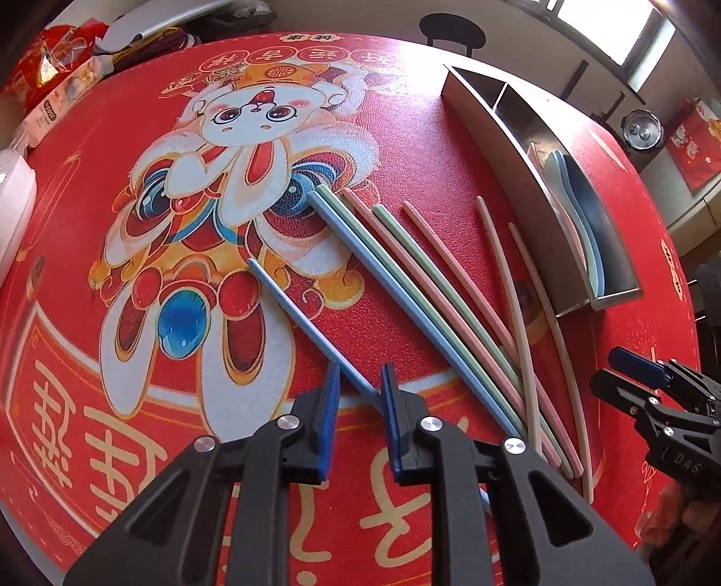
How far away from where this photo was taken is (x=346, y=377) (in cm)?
13.1

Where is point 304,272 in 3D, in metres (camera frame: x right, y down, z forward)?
(-0.029, -0.015, 0.148)

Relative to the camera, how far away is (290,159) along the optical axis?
17.7 centimetres

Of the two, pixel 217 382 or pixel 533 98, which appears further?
pixel 533 98

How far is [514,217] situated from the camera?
184 mm

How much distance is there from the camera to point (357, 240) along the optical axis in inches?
6.00

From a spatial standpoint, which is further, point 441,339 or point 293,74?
point 293,74

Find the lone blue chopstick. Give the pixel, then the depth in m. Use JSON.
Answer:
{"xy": [307, 320], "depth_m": 0.136}

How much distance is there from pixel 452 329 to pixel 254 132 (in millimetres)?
209

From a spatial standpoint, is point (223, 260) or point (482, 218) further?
point (482, 218)

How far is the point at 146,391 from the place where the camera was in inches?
4.45

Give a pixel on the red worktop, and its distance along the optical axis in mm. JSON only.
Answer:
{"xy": [451, 135], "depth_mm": 212}

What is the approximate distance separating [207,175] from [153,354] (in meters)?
0.129

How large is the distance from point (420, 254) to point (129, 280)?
18.2cm

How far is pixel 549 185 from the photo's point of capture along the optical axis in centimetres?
17.6

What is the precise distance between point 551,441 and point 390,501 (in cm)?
10.5

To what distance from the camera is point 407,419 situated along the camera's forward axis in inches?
3.37

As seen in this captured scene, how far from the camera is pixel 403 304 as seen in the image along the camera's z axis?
0.144 meters

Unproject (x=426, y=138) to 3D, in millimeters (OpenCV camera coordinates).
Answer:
(58, -139, 205)
